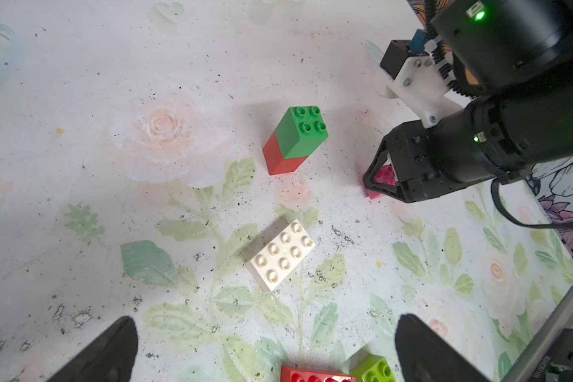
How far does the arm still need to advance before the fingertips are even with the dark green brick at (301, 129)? around 17.2 cm
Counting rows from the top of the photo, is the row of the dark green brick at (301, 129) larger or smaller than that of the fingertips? smaller
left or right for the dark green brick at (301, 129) right
